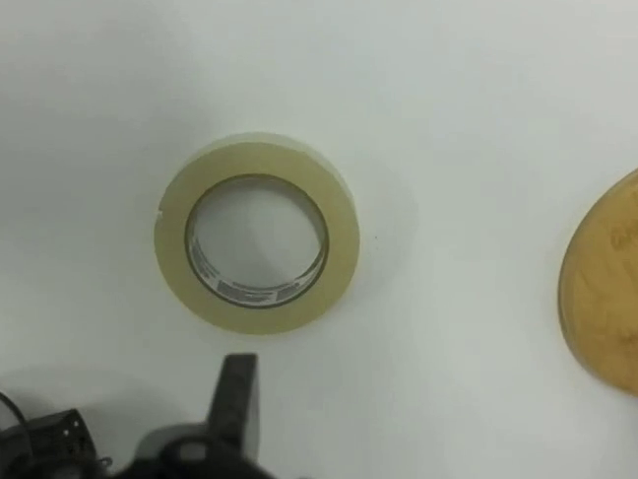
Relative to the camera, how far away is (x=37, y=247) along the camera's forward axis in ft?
1.422

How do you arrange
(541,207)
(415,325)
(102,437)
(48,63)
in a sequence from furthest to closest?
1. (102,437)
2. (415,325)
3. (541,207)
4. (48,63)

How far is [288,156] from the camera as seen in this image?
389 millimetres

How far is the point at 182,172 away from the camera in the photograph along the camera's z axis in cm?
39.1

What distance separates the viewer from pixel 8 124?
1.339ft

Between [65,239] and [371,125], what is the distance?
0.636 feet

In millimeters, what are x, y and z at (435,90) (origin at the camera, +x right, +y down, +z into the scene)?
(64, -81, 401)

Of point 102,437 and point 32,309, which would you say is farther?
point 102,437

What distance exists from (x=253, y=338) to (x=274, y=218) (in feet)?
0.270

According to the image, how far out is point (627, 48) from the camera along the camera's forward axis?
393 millimetres

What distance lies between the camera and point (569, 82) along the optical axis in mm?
400

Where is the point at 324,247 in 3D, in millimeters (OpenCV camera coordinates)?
(3, 5, 419)

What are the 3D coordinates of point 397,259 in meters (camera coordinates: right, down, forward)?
(0.047, 0.012, 0.438)

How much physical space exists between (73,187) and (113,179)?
0.081 ft

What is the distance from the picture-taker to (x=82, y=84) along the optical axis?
400 mm

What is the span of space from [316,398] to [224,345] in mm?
71

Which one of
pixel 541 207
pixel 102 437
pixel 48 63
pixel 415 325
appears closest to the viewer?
pixel 48 63

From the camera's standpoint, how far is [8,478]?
1.413ft

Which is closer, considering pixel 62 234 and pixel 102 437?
pixel 62 234

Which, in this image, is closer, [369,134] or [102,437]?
[369,134]

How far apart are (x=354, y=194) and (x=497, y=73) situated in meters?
0.102

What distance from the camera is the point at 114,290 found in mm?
444

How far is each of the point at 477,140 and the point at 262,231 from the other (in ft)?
0.440
